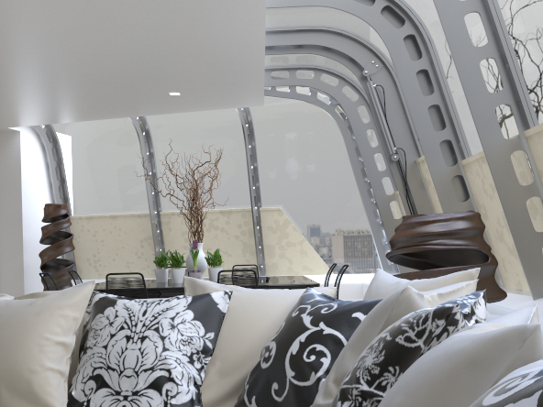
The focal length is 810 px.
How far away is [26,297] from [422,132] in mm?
4257

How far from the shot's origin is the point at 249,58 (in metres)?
7.78

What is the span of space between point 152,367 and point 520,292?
3.59 metres

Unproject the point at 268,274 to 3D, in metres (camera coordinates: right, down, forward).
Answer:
(-0.05, 1.05, 11.99)

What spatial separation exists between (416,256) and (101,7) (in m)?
3.04

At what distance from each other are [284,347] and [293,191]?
9.07 metres

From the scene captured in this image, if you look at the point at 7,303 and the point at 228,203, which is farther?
the point at 228,203

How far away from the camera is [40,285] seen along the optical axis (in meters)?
11.8

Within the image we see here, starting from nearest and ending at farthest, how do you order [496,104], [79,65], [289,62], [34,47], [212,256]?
[496,104] < [34,47] < [79,65] < [212,256] < [289,62]

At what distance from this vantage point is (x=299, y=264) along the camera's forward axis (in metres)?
11.9

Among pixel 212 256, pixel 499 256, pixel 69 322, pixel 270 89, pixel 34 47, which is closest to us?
pixel 69 322

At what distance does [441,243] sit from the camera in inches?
165

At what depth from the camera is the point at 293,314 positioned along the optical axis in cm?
279

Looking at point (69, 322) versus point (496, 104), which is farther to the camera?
point (496, 104)

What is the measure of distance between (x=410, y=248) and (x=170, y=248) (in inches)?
328

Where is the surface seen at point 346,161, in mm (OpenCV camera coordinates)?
(1027, -572, 11432)

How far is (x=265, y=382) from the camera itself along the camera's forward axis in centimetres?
266

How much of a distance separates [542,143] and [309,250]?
711cm

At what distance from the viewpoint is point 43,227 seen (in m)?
10.9

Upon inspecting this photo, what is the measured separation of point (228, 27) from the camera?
264 inches

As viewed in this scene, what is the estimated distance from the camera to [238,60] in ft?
25.7

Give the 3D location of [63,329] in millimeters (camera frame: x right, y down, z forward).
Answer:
(-751, 456, 2879)

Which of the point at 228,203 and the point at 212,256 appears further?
the point at 228,203
